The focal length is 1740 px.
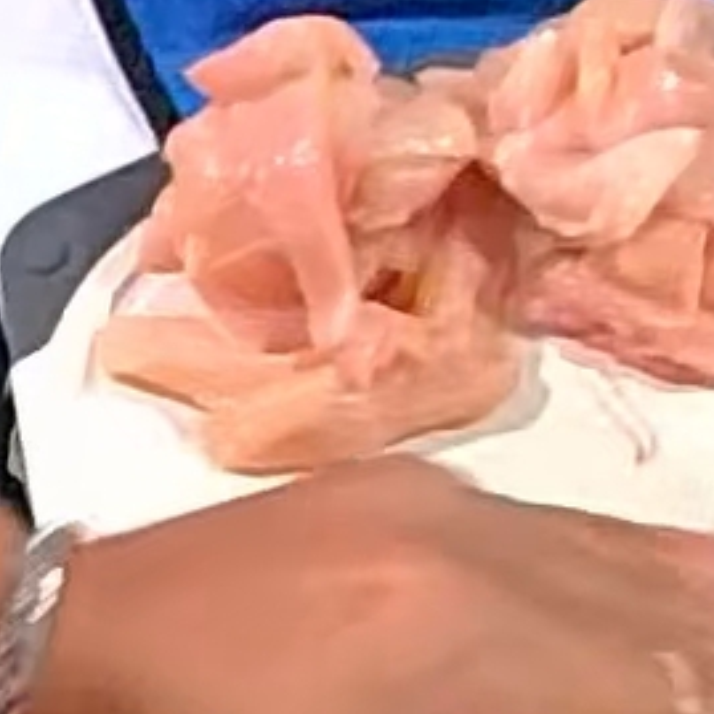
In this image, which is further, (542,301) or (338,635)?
(542,301)

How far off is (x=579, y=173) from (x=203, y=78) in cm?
8.5

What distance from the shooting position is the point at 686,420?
1.238ft

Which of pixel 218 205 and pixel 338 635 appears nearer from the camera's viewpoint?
pixel 338 635

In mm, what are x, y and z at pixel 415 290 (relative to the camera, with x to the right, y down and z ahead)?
(13, -15, 384)

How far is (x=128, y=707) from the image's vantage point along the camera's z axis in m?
0.277

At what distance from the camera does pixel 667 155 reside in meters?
0.360

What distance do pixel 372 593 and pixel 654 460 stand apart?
0.126 meters

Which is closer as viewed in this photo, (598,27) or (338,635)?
(338,635)

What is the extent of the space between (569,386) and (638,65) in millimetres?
71

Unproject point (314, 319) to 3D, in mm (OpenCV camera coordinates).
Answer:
(-9, -8, 369)

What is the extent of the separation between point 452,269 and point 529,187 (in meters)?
0.025

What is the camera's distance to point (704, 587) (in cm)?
29.6

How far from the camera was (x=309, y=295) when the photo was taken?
1.203 feet

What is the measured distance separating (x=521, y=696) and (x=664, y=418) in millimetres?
127

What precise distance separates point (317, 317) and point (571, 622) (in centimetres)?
11.7

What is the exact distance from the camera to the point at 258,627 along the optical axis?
0.269 meters

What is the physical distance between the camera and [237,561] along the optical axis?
280 millimetres

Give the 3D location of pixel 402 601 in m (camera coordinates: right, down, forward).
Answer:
(0.007, 0.037, 0.262)

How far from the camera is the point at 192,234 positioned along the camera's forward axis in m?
0.382

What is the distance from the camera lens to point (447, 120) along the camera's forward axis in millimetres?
380
